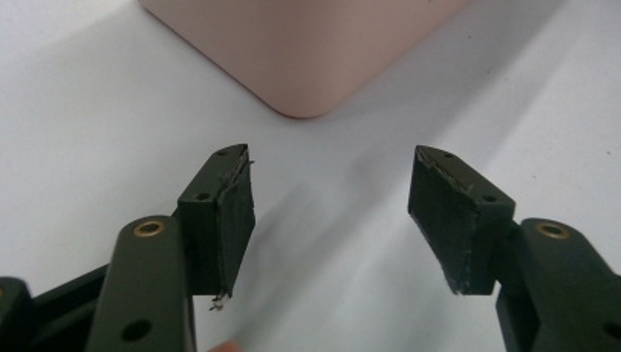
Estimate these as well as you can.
The surface at (271, 222) and the surface at (334, 237) sit about 2.4 cm from each other.
Looking at the surface at (514, 11) and the surface at (340, 123), the one further back is the surface at (514, 11).
Measured from the camera, the surface at (334, 237) is 12.3 cm away.
